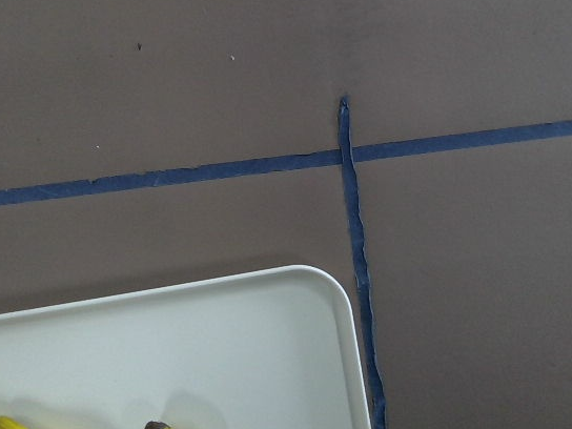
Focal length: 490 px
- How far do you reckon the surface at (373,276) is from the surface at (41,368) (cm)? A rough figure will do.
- about 22cm
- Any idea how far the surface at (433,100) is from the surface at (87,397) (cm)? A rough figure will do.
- about 30cm
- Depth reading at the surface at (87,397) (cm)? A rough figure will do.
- about 32cm
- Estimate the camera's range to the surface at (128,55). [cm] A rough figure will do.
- about 32cm
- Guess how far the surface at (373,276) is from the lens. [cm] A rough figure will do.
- about 32cm
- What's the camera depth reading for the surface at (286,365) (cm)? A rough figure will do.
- about 32cm
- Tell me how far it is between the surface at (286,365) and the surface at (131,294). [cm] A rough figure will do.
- about 11cm
